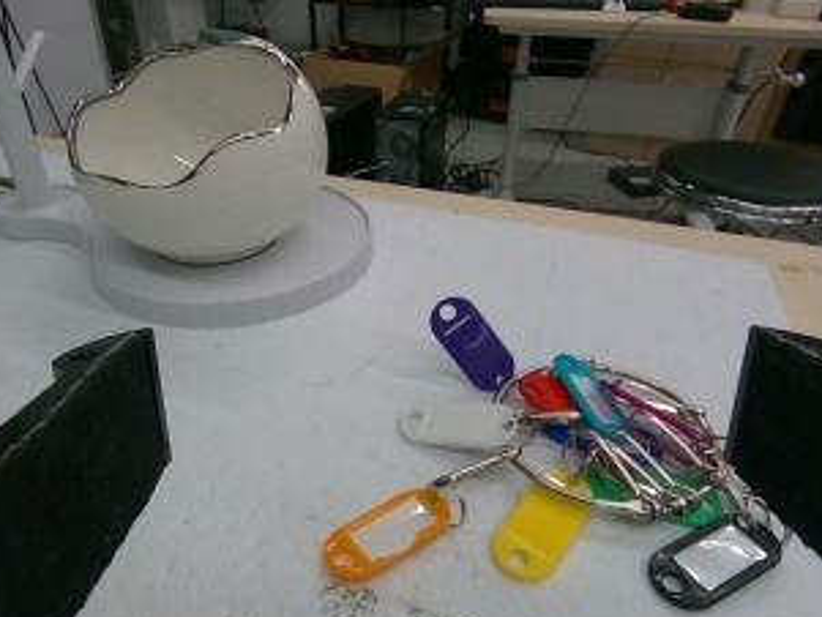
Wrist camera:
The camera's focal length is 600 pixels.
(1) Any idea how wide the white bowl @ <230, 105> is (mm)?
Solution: about 122 mm
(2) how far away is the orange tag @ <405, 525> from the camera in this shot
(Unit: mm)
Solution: about 204 mm
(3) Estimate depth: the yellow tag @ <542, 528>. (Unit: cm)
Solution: about 20.3 cm
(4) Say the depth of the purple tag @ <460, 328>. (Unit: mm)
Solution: about 255 mm
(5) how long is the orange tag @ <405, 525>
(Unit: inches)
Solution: about 1.8 in
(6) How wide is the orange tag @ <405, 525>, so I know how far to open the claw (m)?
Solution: about 0.020 m
